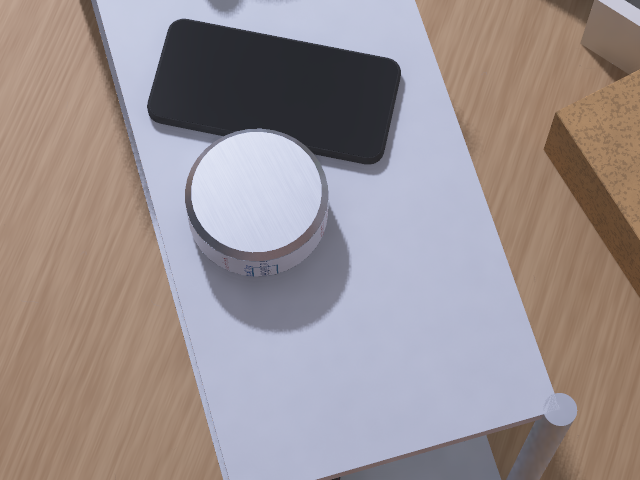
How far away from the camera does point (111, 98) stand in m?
1.336

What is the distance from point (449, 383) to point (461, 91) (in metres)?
0.426

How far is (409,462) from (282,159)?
1.084 ft

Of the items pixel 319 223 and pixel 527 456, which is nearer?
pixel 319 223

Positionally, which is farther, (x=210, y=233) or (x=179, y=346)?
(x=179, y=346)

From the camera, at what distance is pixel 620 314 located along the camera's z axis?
127.3cm

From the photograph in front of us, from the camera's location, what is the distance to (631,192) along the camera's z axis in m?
1.233

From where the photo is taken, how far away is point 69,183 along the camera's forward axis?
1309 millimetres

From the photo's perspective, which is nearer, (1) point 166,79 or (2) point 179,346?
(1) point 166,79

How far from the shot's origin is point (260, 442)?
3.134ft

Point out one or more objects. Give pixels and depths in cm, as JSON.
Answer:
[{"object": "phone", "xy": [275, 89], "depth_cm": 102.7}]

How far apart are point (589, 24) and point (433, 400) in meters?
0.471

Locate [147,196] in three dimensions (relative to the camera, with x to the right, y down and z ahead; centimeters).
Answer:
(-13.5, -3.4, 129.4)

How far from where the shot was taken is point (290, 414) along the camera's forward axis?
96.1 cm

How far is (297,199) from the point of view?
3.189 feet

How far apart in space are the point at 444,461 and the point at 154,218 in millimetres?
293

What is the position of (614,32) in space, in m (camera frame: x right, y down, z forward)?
(0.233, -0.164, 1.309)

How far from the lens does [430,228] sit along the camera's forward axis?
3.292 feet
